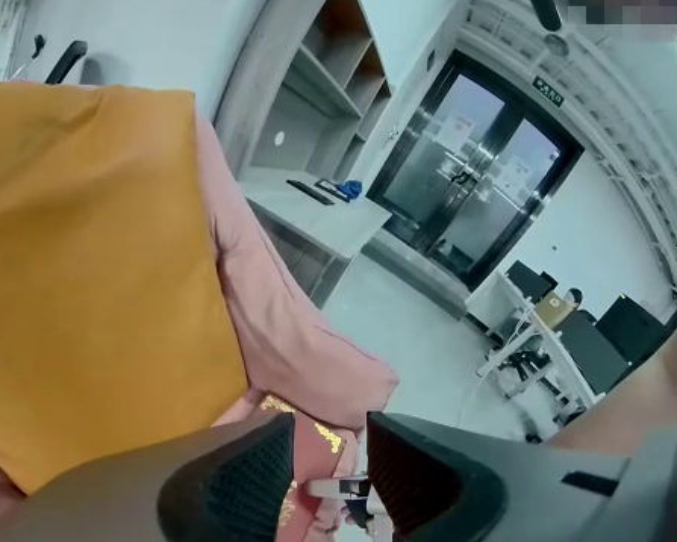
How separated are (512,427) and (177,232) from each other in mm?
2493

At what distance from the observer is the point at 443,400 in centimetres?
135.9

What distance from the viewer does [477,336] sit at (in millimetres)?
2541

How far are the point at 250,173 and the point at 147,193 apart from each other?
1.567ft

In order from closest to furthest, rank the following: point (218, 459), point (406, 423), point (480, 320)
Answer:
point (218, 459) → point (406, 423) → point (480, 320)

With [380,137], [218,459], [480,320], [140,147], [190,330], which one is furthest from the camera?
[480,320]

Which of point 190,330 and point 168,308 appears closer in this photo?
point 168,308

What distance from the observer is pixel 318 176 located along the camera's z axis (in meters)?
1.063

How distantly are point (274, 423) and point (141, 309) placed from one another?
0.198 meters

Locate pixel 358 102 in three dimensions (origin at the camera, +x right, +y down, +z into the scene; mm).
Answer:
(88, -730, 891)

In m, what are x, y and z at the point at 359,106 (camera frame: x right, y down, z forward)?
(0.094, -0.712, 0.900)

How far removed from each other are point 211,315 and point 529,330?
2.195 m

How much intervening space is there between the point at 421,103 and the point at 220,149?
2.886 metres

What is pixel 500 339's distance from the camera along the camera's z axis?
263.4 centimetres

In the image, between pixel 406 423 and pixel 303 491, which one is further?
pixel 303 491

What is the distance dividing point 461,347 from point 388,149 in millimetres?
2282

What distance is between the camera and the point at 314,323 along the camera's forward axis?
0.400 metres

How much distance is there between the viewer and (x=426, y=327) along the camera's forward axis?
2.073 metres

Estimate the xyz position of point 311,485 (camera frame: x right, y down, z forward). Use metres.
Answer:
(-0.038, 0.311, 0.250)

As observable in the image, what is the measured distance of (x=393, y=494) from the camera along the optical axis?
2.61 inches

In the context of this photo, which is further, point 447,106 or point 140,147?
point 447,106

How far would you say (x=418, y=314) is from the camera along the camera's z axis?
2.214 m

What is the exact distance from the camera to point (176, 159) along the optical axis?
224mm
